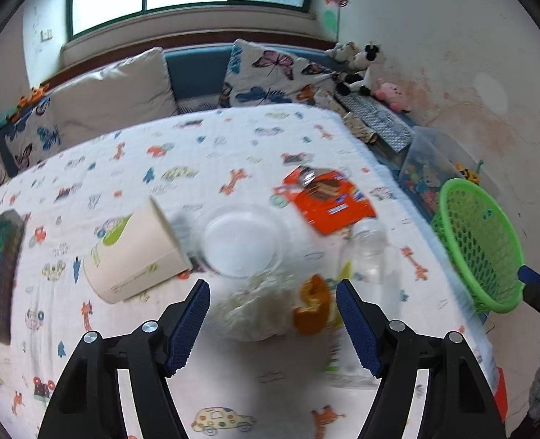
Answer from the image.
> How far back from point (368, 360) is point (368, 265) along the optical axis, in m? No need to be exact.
0.16
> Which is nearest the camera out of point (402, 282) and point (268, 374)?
point (268, 374)
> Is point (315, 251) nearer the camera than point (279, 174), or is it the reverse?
point (315, 251)
